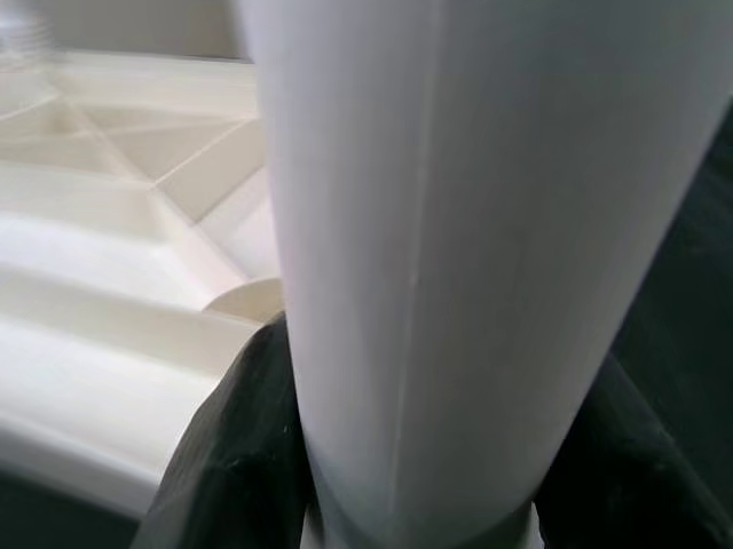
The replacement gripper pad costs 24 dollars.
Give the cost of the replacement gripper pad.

The replacement gripper pad costs 24 dollars.

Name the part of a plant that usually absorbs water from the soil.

The roots usually absorb water from the soil.

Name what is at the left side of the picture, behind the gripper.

A ribbed, moulded plastic surface

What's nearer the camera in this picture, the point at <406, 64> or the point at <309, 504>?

point at <406, 64>

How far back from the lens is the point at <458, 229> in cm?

4.6

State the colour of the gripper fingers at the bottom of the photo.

The gripper fingers are black.

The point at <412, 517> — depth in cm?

5.7

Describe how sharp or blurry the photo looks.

The photo looks soft and somewhat blurry.

